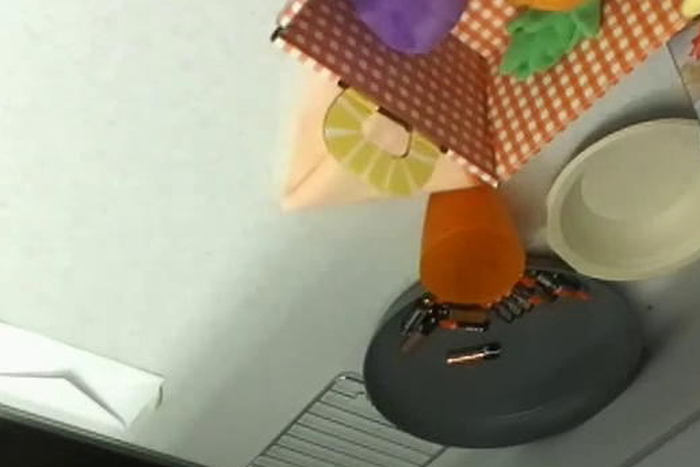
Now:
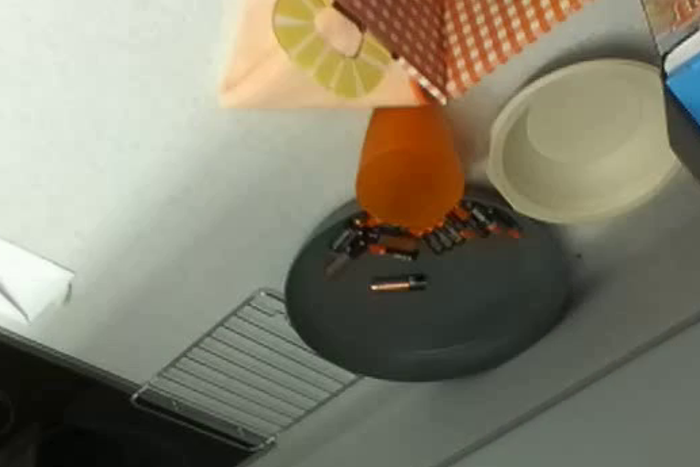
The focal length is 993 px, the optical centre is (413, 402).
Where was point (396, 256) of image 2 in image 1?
[467, 329]
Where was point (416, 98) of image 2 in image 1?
[469, 181]
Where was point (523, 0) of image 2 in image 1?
[561, 80]
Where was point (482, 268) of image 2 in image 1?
[554, 331]
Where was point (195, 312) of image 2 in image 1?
[280, 401]
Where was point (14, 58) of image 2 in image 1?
[91, 190]
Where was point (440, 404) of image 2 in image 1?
[527, 465]
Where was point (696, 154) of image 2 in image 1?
out of view
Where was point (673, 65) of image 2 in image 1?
out of view
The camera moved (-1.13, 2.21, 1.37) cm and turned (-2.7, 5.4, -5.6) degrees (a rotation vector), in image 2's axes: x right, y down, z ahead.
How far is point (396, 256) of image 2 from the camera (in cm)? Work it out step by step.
In image 1: (467, 329)
Lens distortion: small
With the camera's turn undone = (467, 329) rotated by (2.7, -5.4, 5.6) degrees = (383, 283)
Shift in y = 283 - 256 = 27 px
Pixels from centre = 283 - 402 = -119 px
Depth = (focal length · move down - pixels from centre · move ahead) / shift = (993 · 2.21 - (-119) · 1.37) / 27 = (2194.53 - (-163.03)) / 27 = 2357.56 / 27 = 87.3 cm
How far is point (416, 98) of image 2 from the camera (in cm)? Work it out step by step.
In image 1: (469, 181)
Lens distortion: small
With the camera's turn undone = (469, 181) rotated by (2.7, -5.4, 5.6) degrees = (399, 134)
Shift in y = 134 - 98 = 36 px
Pixels from centre = 134 - 402 = -268 px
Depth = (focal length · move down - pixels from centre · move ahead) / shift = (993 · 2.21 - (-268) · 1.37) / 36 = (2194.53 - (-367.16)) / 36 = 2561.69 / 36 = 71.2 cm
